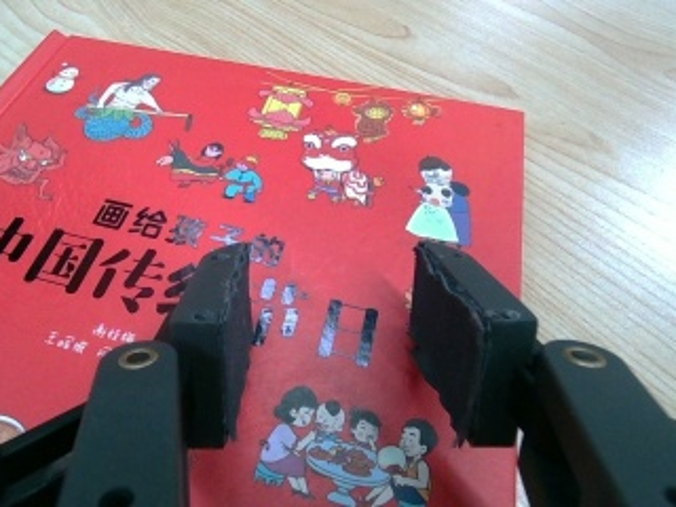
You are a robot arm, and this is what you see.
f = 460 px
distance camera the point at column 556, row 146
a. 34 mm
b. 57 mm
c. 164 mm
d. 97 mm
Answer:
c
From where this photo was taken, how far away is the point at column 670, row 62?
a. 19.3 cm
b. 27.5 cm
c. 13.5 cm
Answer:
a
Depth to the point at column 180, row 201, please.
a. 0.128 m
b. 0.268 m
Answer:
a
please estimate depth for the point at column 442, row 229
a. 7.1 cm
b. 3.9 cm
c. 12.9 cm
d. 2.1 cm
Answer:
c
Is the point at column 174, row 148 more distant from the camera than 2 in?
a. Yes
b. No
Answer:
a
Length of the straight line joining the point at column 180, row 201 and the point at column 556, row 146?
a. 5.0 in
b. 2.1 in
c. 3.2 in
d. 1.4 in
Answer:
a
